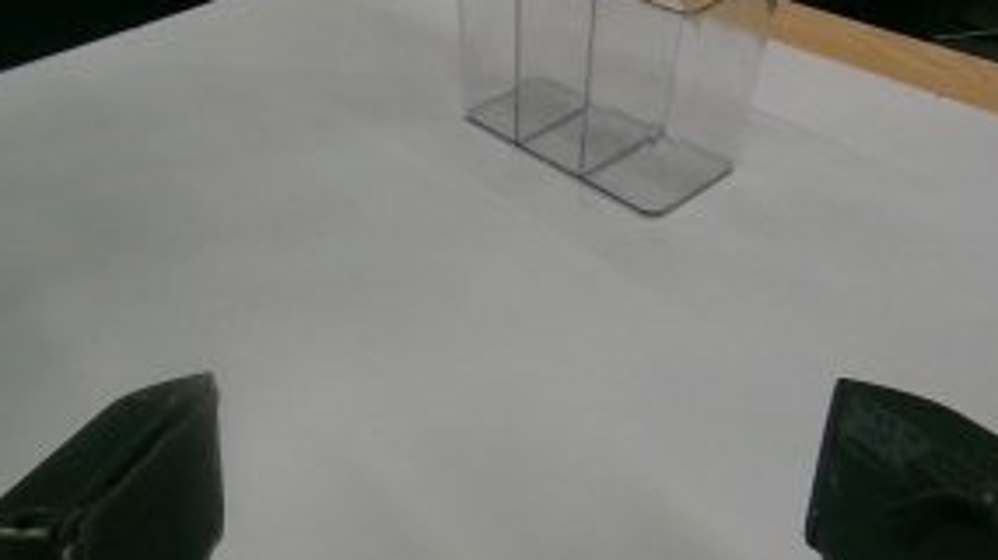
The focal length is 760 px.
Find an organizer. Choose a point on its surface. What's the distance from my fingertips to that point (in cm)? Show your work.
Where the fingertips would meet: pixel (500, 428), depth ≈ 11.2 cm
Organizer: pixel (614, 50), depth ≈ 28.9 cm
Forward = object depth - fingertip depth = 28.9 - 11.2 = 17.7 cm
Right of the fingertips ≈ 5.8 cm
Down from the fingertips ≈ -13.4 cm
Distance = sqrt(forward^2 + right^2 + down^2) = sqrt(17.7^2 + 5.8^2 + (-13.4)^2) = 22.9 cm
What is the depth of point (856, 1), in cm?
146.7
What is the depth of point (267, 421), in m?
0.262
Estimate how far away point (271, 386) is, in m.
0.273
